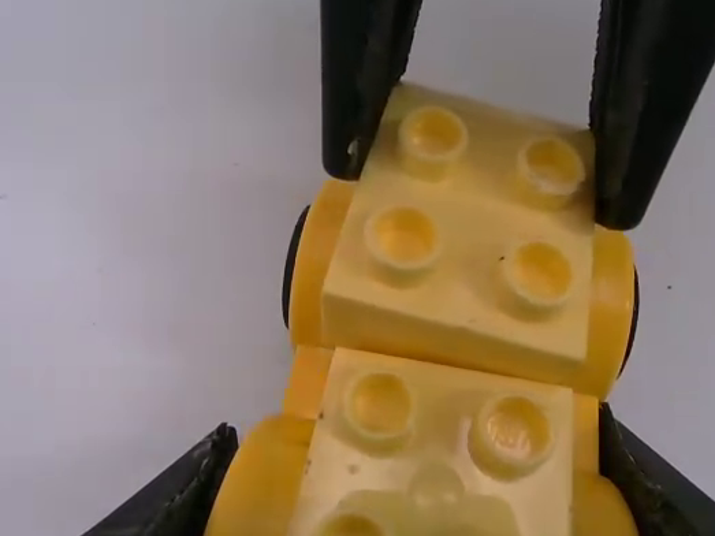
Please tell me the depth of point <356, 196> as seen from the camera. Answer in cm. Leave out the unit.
7.0
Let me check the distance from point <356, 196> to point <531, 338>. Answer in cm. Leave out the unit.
2.8
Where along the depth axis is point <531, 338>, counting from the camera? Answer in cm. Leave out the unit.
6.2
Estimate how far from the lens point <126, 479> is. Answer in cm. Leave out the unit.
10.2
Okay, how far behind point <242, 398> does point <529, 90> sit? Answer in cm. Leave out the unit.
4.1
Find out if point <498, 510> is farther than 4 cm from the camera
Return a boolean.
true
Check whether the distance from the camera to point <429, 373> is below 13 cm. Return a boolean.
true
